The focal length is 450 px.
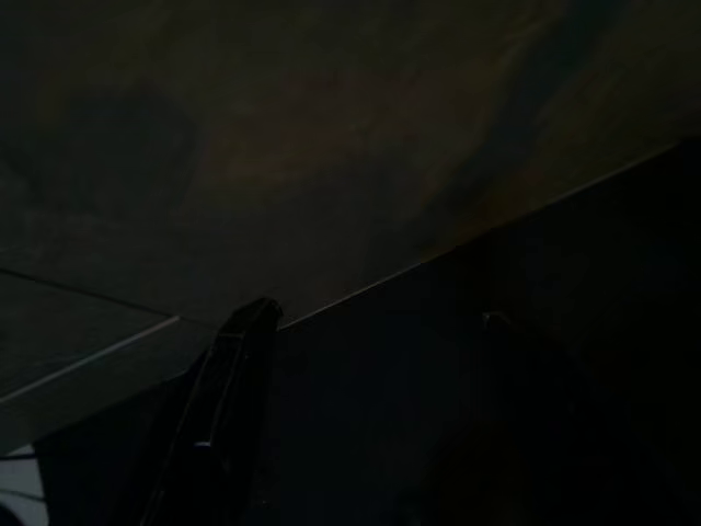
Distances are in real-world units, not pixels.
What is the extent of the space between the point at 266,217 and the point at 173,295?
0.123m

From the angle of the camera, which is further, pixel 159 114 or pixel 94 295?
pixel 94 295

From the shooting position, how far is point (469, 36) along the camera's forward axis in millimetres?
228

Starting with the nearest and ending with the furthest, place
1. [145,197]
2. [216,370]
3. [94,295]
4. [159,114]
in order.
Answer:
1. [216,370]
2. [159,114]
3. [145,197]
4. [94,295]

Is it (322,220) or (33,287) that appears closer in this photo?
(33,287)

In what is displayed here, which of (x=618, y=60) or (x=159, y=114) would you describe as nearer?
(x=159, y=114)

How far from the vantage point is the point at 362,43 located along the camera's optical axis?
0.654 feet

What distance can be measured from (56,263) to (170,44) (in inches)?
6.74

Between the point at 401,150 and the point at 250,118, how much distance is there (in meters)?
0.123

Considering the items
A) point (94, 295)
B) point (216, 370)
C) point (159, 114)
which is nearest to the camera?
point (216, 370)

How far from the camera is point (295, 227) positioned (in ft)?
1.131

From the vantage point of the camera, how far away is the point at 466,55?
24.1 cm

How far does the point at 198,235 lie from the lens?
11.68 inches

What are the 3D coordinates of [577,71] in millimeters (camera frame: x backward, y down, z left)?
(-311, -134, -158)

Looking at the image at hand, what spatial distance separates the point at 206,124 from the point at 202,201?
6.6cm

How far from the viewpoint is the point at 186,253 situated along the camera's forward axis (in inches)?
12.38

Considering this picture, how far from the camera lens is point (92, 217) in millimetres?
236

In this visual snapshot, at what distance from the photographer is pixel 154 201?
244 millimetres

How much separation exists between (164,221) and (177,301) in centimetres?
14.2

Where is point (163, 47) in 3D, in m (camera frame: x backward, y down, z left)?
(-0.160, -0.077, 0.069)

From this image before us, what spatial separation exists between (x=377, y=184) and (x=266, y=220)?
88 mm

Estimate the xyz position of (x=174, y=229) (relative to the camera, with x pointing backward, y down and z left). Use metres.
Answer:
(-0.279, -0.019, 0.114)

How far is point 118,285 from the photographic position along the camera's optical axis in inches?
12.58
